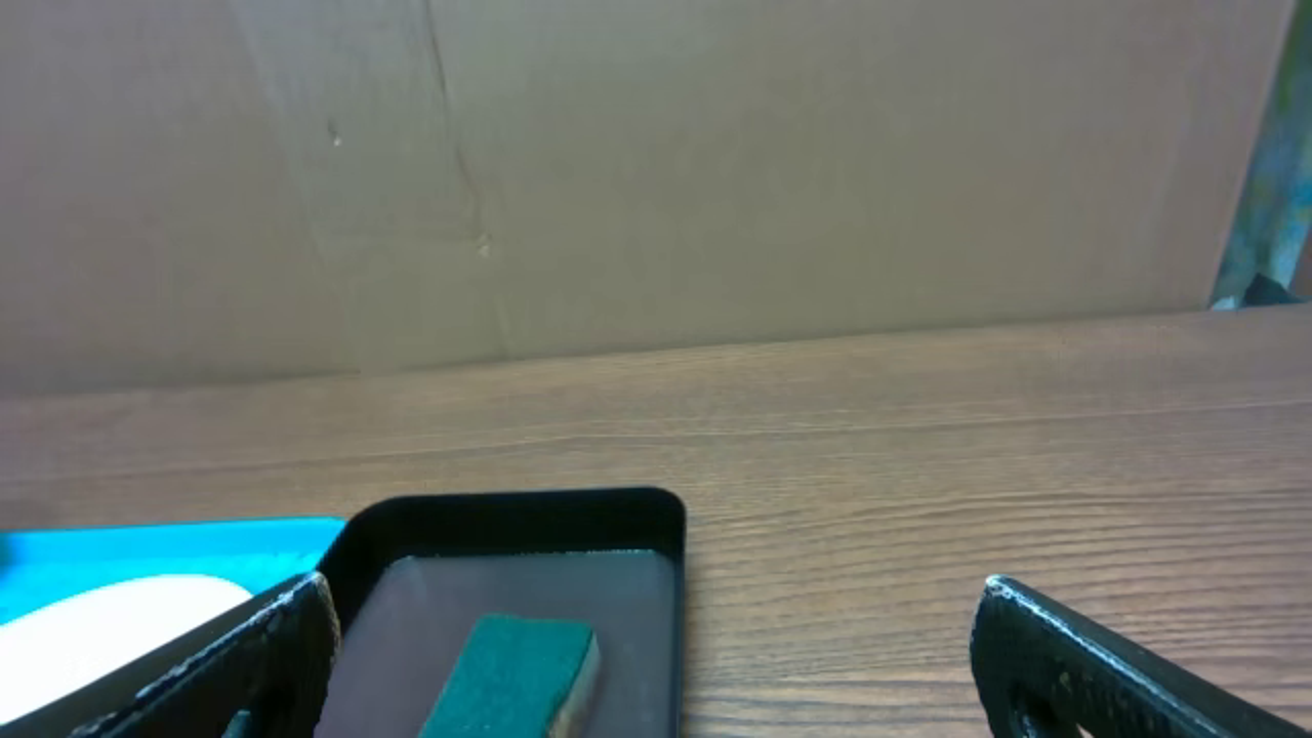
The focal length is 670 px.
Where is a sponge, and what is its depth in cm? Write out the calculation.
Pixel: (521, 683)
Endpoints: (452, 676), (595, 676)
Span in the image = 595 - 452 = 143 px
Physical span ≈ 6.0 cm
Depth = focal length · physical span / span in the image = 670 · 6.0 / 143 = 28.1 cm
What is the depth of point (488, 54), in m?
0.530
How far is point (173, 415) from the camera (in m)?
0.618
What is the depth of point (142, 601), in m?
0.354
